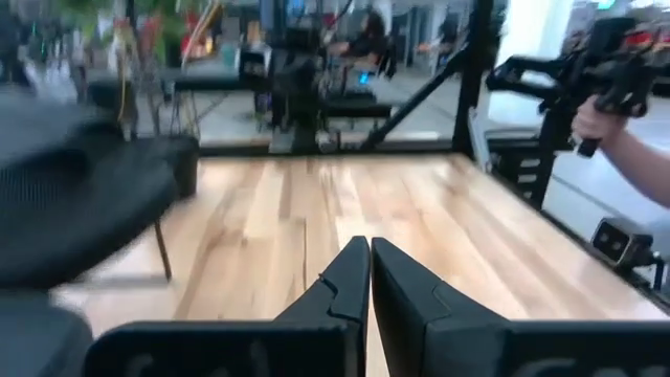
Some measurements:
Range to the surface at (68, 240) in cm? Just the number. Answer: 16
The surface at (463, 52) and the surface at (62, 275): which one is nearer to the camera? Answer: surface at (62, 275)
Can you tell how far the surface at (489, 44) is from the camera in cm? Just the number. Answer: 67
farther from camera: the surface at (462, 92) or the surface at (57, 110)? Answer: surface at (462, 92)
Guess how far the surface at (34, 157) is from the lens. Report lengths in cm. Just the number. Answer: 17
